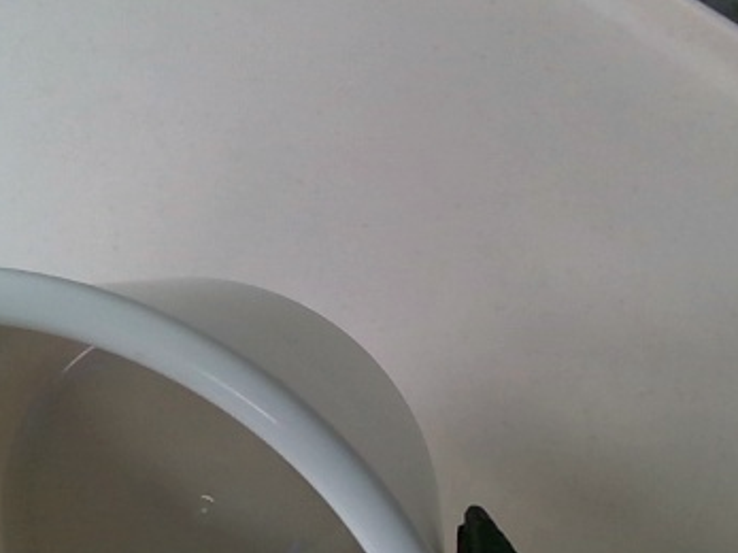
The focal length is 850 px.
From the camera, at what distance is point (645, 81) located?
0.208 meters

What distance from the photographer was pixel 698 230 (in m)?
0.201

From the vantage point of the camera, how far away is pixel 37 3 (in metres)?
0.224

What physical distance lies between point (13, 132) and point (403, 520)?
0.607 ft

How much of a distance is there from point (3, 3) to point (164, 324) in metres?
0.191

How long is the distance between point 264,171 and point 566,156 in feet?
0.241

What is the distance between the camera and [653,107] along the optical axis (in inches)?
8.13

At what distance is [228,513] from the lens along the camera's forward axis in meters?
0.169

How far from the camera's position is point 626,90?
20.8 cm

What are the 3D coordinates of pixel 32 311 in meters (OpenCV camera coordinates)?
(-0.027, 0.003, 0.068)

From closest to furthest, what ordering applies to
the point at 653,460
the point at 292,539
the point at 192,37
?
1. the point at 292,539
2. the point at 653,460
3. the point at 192,37

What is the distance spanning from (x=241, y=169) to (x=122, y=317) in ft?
0.486

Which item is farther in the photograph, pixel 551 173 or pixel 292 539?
pixel 551 173

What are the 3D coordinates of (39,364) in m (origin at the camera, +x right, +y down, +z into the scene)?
(-0.060, 0.016, 0.153)

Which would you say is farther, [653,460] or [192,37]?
[192,37]

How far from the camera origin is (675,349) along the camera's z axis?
19.7 cm

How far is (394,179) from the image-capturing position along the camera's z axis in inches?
8.23

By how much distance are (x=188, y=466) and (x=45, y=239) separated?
3.10 inches

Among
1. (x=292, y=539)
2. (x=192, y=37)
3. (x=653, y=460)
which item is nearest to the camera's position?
(x=292, y=539)

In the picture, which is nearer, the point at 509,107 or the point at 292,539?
the point at 292,539

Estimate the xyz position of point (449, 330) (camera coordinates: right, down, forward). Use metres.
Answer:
(0.019, 0.013, 0.202)

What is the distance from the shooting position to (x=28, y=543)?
156 mm
